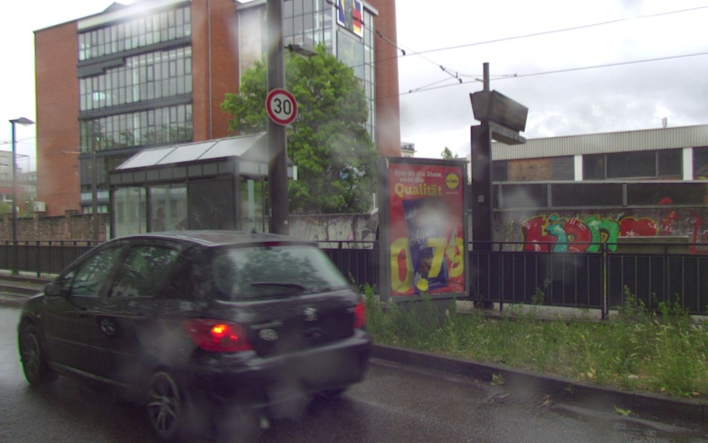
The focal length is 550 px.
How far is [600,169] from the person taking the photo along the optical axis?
21858 millimetres

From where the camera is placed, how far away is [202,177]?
1157 centimetres

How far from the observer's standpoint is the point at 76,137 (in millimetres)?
45898

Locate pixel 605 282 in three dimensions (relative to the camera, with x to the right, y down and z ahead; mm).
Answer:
(3281, 774, 6922)

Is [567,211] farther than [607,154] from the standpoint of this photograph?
No

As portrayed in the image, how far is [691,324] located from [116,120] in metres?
48.1

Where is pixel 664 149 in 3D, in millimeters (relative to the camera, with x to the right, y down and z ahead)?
(12143, -2743, 20630)

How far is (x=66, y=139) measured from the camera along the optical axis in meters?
46.4

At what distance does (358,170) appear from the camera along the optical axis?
34.2 m

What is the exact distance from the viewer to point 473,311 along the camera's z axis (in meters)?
7.90

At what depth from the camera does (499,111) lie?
27.3 ft

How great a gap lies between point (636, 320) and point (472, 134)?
11.0ft

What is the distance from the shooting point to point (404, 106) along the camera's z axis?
7.34 metres

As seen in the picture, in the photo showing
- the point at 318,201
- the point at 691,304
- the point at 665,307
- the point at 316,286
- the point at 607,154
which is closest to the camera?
the point at 316,286

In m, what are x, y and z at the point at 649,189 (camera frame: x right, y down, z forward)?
(10.45, -1.11, 18.70)

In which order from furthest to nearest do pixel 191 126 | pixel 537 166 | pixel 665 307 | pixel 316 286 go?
pixel 191 126 > pixel 537 166 > pixel 665 307 > pixel 316 286

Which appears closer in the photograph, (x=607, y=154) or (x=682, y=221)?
(x=682, y=221)

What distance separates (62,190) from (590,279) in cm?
4789

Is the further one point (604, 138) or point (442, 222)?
point (604, 138)

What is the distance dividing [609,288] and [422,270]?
8.02ft

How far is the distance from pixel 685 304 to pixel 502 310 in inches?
92.2

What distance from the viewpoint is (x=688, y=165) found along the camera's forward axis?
20.2m

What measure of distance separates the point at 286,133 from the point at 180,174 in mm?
20711
